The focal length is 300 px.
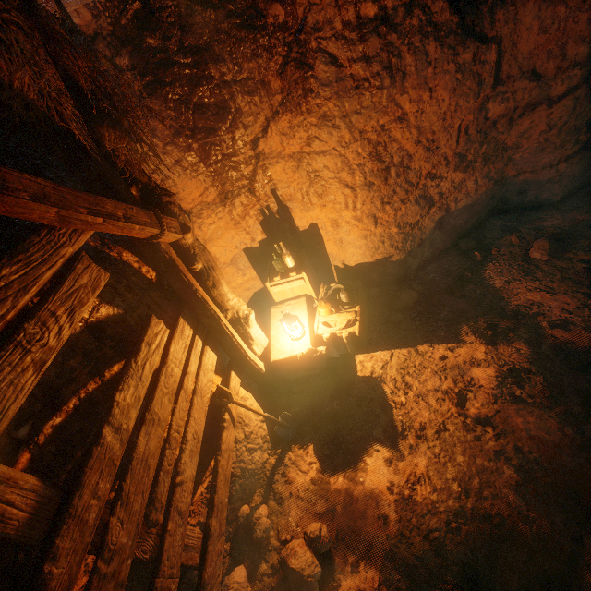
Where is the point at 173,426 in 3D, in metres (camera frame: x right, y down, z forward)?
(-1.00, 1.07, 2.41)

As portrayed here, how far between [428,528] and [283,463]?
1.63 metres

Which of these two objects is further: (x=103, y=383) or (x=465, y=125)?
(x=465, y=125)

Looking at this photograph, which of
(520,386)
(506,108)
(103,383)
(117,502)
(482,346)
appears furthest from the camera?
(506,108)

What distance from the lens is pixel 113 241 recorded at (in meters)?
2.86

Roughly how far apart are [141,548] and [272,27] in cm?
476

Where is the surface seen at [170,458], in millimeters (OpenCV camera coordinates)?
(-966, 1258, 2281)

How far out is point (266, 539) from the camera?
3.15 m

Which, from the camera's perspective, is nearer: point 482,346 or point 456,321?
point 482,346

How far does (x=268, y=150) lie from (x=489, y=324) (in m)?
3.76

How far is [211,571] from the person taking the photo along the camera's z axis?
7.55ft

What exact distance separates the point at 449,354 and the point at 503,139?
3224 millimetres

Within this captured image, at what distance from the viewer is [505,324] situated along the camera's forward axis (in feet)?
12.4

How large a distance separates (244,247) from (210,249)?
61 centimetres

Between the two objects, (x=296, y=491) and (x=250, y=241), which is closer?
(x=296, y=491)

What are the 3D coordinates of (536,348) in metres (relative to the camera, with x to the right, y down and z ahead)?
(2.77, 0.61, 3.40)

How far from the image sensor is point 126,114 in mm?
2451

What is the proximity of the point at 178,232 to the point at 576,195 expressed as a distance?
620 cm

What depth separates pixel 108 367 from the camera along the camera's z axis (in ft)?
7.98

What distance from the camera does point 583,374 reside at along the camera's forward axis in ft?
10.3

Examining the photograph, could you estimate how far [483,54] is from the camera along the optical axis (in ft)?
11.0

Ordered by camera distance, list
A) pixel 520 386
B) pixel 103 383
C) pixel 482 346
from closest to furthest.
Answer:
pixel 103 383 < pixel 520 386 < pixel 482 346

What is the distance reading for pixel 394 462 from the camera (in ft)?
10.1
